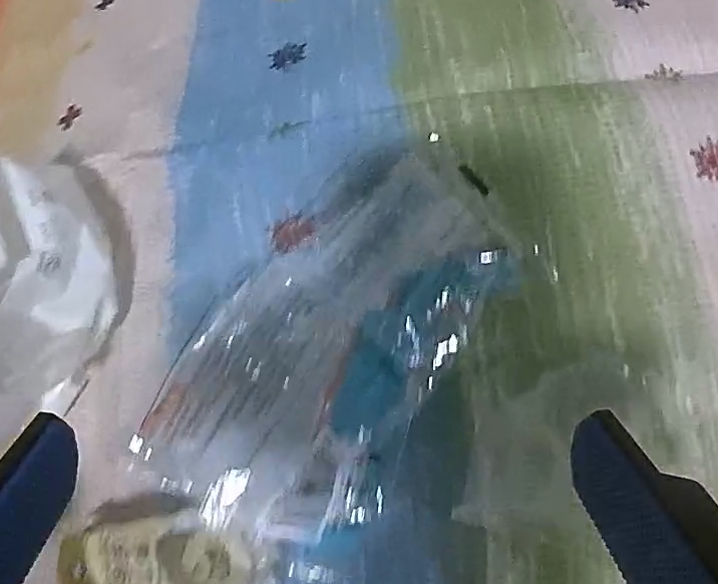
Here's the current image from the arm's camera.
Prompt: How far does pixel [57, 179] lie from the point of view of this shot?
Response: Relative to the camera, pixel [57, 179] sits at a depth of 25.9 cm.

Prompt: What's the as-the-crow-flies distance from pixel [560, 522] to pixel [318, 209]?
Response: The real-world distance between pixel [560, 522] and pixel [318, 209] is approximately 16.4 cm.

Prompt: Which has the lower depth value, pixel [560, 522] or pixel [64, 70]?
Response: Looking at pixel [560, 522] and pixel [64, 70], the camera sits closer to pixel [560, 522].

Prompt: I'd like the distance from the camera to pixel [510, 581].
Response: Relative to the camera, pixel [510, 581] sits at a depth of 19.4 cm.

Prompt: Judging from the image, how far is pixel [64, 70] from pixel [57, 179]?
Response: The distance separating pixel [64, 70] and pixel [57, 179] is roughly 15.0 cm.

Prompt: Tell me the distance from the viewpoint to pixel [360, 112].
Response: From the lens, pixel [360, 112] is about 28.7 cm away.

